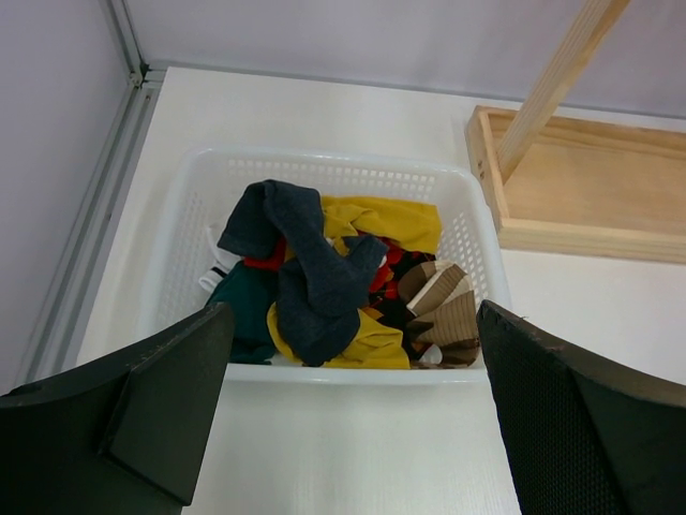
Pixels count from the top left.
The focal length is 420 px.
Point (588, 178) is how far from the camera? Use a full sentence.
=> Relative to the camera, point (588, 178) sits at a depth of 26.5 inches.
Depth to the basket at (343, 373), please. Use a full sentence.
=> From the viewpoint of this photo, the basket at (343, 373) is 14.1 inches away.
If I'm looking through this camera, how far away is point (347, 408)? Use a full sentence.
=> The estimated depth of point (347, 408) from the camera is 17.5 inches.
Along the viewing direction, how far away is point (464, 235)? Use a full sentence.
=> As far as I can tell, point (464, 235) is 19.2 inches from the camera.
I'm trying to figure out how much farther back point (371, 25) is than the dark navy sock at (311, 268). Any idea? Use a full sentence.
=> The offset in depth of point (371, 25) relative to the dark navy sock at (311, 268) is 10.3 inches.
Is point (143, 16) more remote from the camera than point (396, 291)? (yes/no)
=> yes
